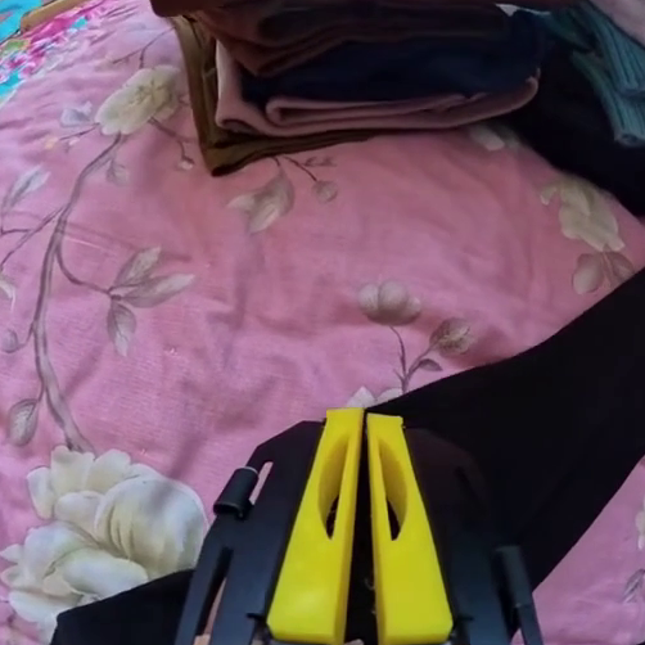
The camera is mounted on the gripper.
Question: distance camera the spot at [573, 357]
Tell me briefly.
Answer: It's about 234 millimetres away.

Question: In this picture, how far from the camera is the spot at [220, 344]? Tell me briefly.
Answer: The camera is 226 millimetres from the spot at [220, 344].

Question: Please determine whether the spot at [527, 472] is closer to the camera than the spot at [143, 639].
Answer: no

Question: distance from camera to the spot at [627, 565]? Tell me briefly.
Answer: Roughly 177 millimetres.

Question: how far is it the spot at [143, 639] to the spot at [573, 357]
Tell me briefly.
Answer: That's roughly 359 millimetres.

Question: Depth to the spot at [643, 530], please. Tell me briefly.
Answer: Estimated at 188 millimetres.

Question: i need the depth for the spot at [248, 360]
Tell me briefly.
Answer: 223 millimetres.

